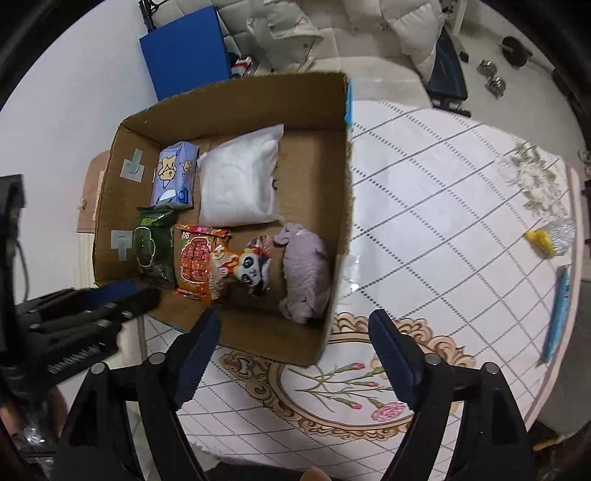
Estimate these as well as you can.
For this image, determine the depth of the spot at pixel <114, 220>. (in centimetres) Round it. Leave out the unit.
27
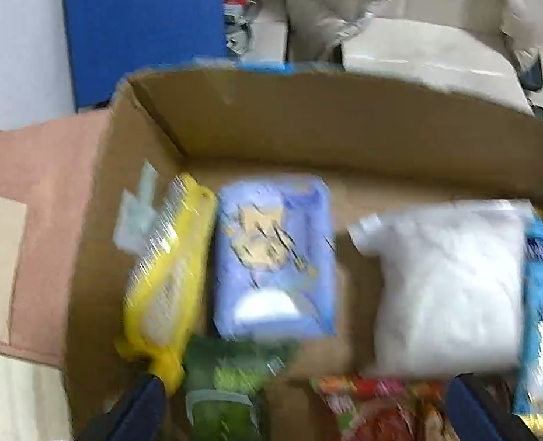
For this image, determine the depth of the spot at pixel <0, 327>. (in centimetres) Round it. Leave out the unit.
25
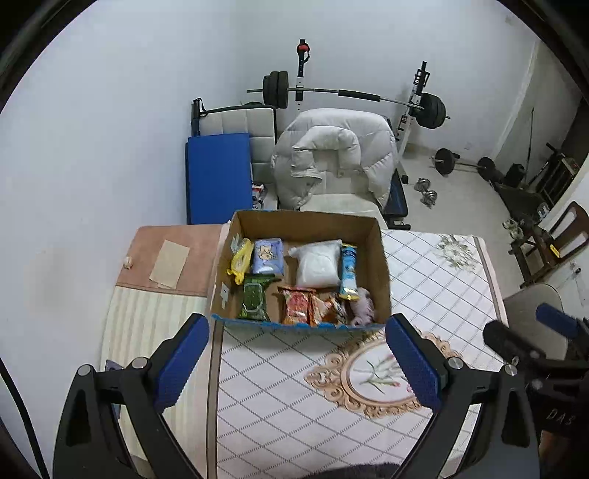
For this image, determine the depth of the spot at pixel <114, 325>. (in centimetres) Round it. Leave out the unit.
44
